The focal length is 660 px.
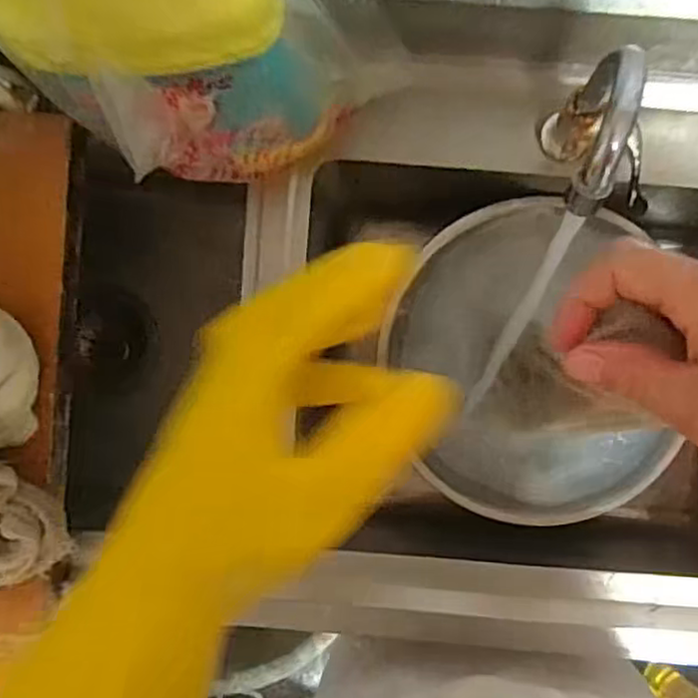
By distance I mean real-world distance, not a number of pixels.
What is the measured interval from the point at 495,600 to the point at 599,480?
0.168 metres

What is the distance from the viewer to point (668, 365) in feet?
0.768

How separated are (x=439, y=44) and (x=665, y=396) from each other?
1.155 ft

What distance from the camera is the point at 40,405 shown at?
53.1cm

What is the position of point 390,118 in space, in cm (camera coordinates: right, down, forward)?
(3.7, -17.8, 53.6)

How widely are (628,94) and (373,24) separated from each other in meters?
0.214

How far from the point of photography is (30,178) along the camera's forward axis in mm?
541

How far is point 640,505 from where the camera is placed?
0.666 meters

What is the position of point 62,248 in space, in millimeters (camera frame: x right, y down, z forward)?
(-210, -72, 542)

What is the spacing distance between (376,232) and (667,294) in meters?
0.507

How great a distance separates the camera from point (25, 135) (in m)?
0.540

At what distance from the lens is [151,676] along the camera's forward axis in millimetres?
267

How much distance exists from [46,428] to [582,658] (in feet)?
1.565

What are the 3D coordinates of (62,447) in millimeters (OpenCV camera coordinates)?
(-220, 81, 549)

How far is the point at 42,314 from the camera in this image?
536 mm

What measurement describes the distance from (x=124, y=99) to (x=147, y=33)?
0.106 ft

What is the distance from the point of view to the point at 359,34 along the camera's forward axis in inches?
18.58

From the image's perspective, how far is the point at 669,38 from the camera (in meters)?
0.466
